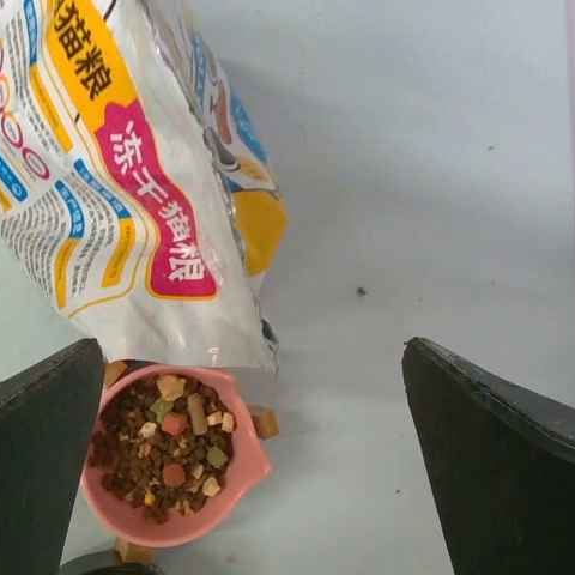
Compute the lateral displacement of the pink bowl at (121, 518) from the center of the fingertips. Answer: It's 9.2 cm to the left.
If we only count the gripper's forward direction, how far is the pink bowl at (121, 518) from the fingertips? Answer: Looks like 2.1 cm.
